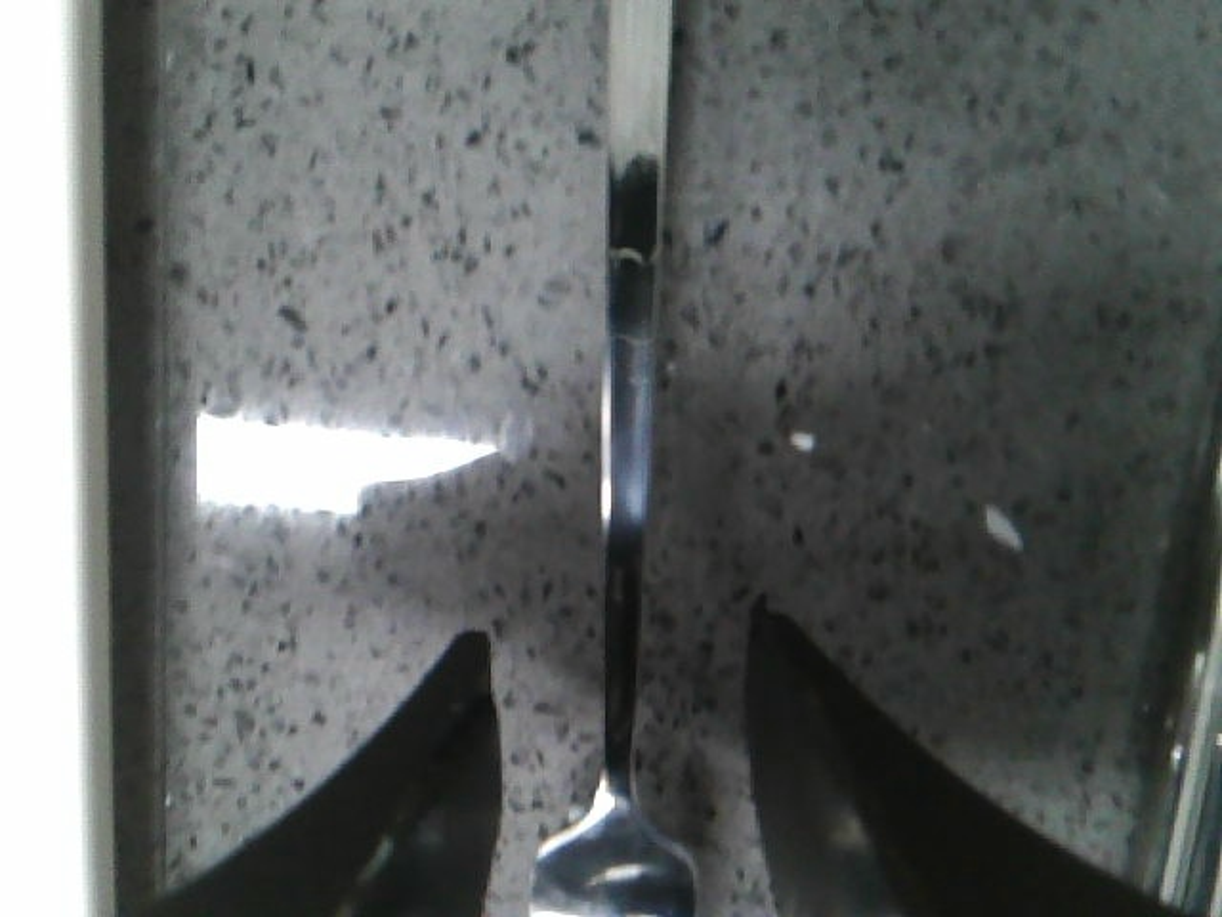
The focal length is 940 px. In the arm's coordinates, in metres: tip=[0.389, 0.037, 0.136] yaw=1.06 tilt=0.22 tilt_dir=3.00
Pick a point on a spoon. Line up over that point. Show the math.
Spoon: at (608, 868)
Where the gripper would land: (639, 629)
Error right in the image ≈ -0.005 m
Error up in the image ≈ -0.036 m
Image right, in the arm's axes = (cos(yaw), sin(yaw)) = (cos(1.06), sin(1.06)) = (0.489, 0.872)
Image up, in the arm's axes = (-sin(yaw), cos(yaw)) = (-0.872, 0.489)
Move = error right × image right + error up × image up = -0.005 × (0.489, 0.872) + (-0.036) × (-0.872, 0.489) = (0.029, -0.022) m
Target = tip + move = (0.389, 0.037) + (0.029, -0.022) = (0.418, 0.015) m
Distance to move = √(0.029² + (-0.022)²) = 0.036 m
Lined up already (within 0.02 m)? 0.036 ≥ 0.02, so no
